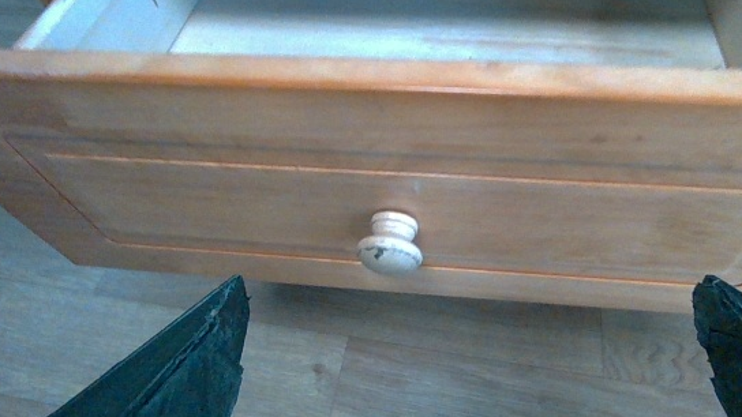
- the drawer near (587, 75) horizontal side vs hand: right
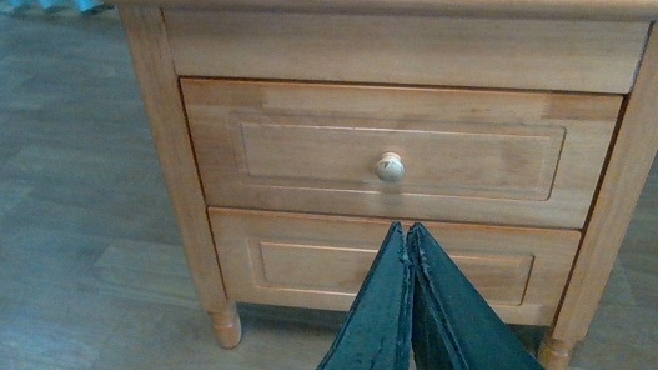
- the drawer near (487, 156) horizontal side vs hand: right
